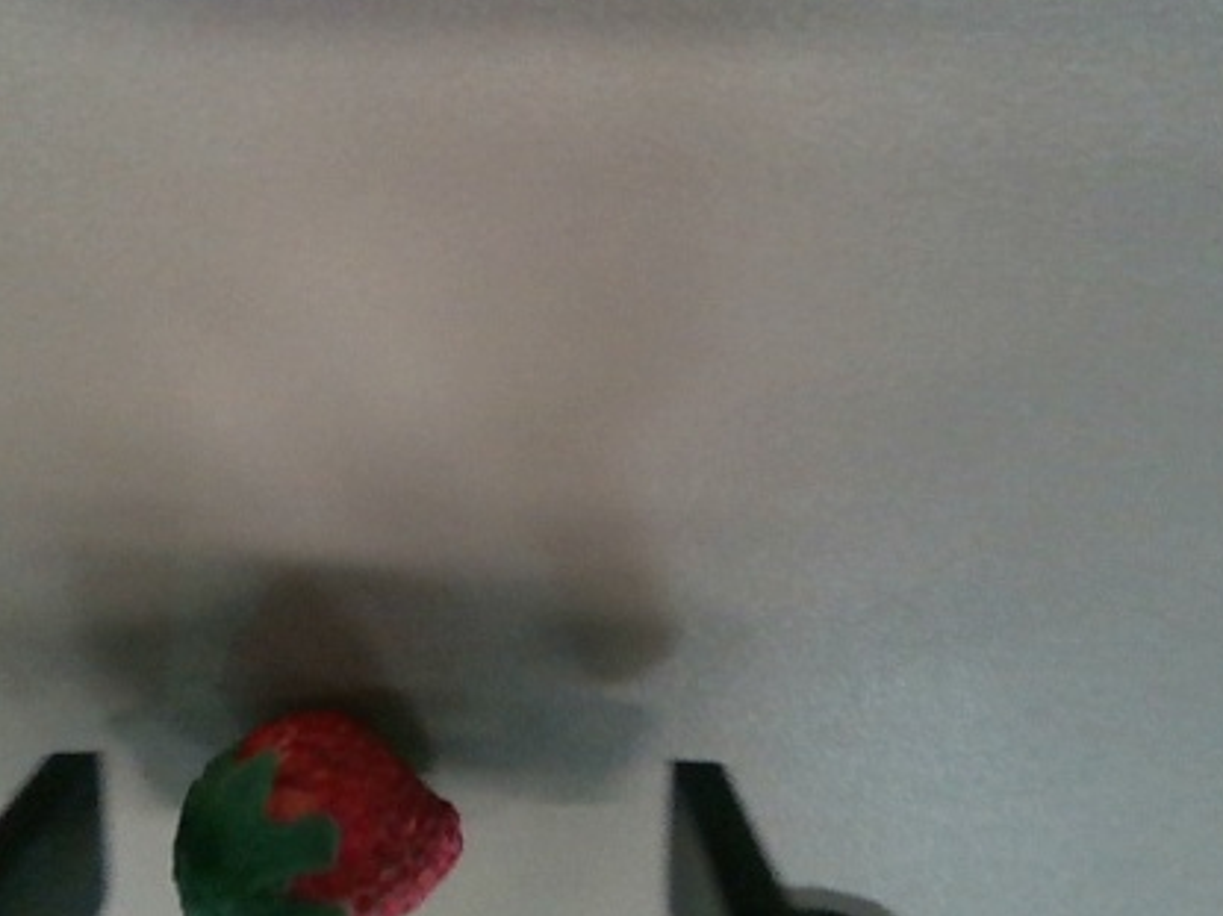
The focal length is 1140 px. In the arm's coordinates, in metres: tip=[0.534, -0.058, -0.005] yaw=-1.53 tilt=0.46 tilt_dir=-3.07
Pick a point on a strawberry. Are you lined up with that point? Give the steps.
Strawberry: at (316, 837)
Where the gripper would land: (395, 799)
Offset right in the picture ≈ -0.008 m
Offset up in the picture ≈ 0.022 m, ignoring height (the point only appears below the landing spot because of the viewpoint)
Picture right, in the arm's axes = (cos(yaw), sin(yaw)) = (cos(-1.53), sin(-1.53)) = (0.041, -0.999)
Picture up, in the arm's axes = (-sin(yaw), cos(yaw)) = (0.999, 0.041)
Move = offset right × picture right + offset up × picture up = -0.008 × (0.041, -0.999) + 0.022 × (0.999, 0.041) = (0.022, 0.009) m
New position = tip + move = (0.534, -0.058) + (0.022, 0.009) = (0.556, -0.049) m
Distance to move = √(0.022² + 0.009²) = 0.024 m
Lined up (within 0.02 m)? 0.024 ≥ 0.02, so no
